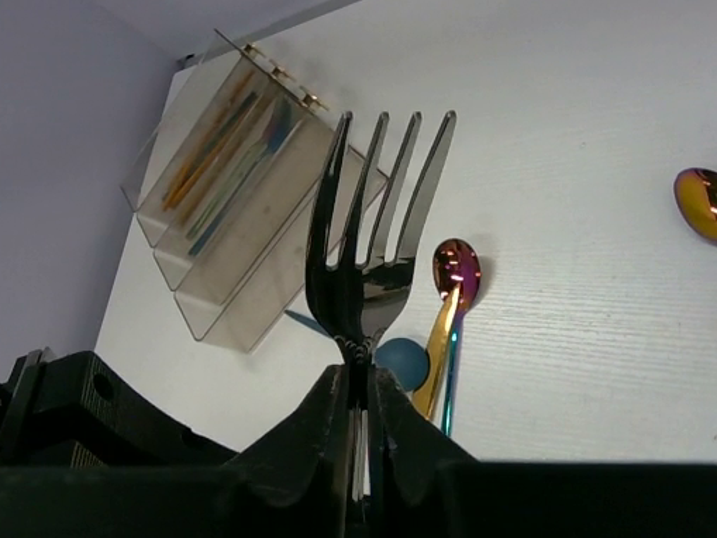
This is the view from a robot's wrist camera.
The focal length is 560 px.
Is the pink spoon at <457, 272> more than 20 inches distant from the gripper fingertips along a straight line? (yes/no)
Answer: No.
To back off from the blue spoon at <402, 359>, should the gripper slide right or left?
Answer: Left.
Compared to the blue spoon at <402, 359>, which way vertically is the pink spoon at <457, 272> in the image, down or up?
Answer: Up.
